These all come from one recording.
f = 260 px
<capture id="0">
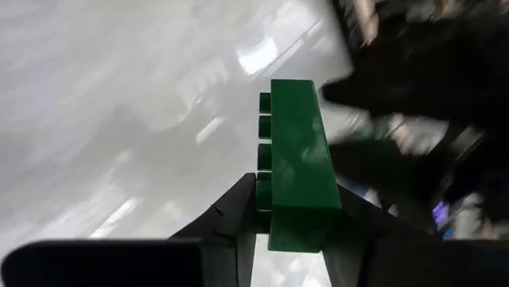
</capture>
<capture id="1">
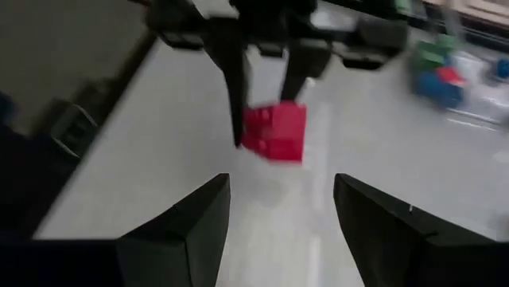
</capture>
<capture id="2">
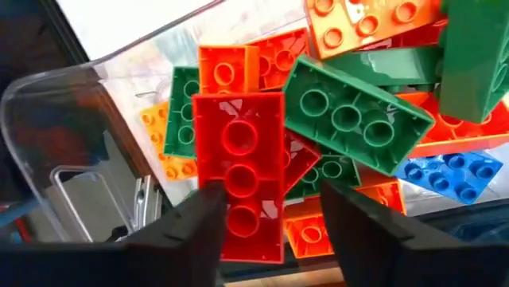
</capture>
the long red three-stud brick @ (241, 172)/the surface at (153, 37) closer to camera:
the long red three-stud brick @ (241, 172)
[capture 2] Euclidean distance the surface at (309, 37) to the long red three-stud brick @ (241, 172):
9.9 cm
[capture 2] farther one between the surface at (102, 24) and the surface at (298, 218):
the surface at (102, 24)
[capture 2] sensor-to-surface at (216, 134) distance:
9.4 cm
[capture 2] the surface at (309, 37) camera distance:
15.0 cm
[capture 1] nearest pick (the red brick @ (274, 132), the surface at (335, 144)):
the red brick @ (274, 132)
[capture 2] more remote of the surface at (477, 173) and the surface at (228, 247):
the surface at (477, 173)
